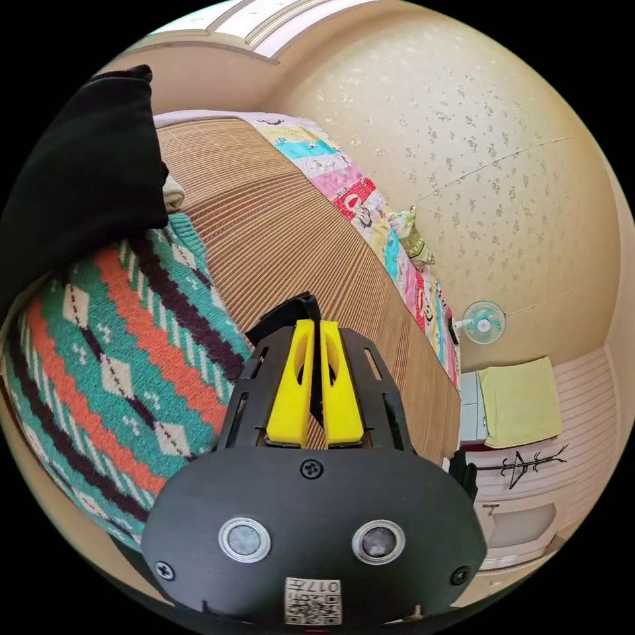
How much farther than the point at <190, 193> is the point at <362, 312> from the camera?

252 mm

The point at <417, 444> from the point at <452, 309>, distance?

1341 mm

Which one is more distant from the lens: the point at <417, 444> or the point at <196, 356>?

the point at <417, 444>

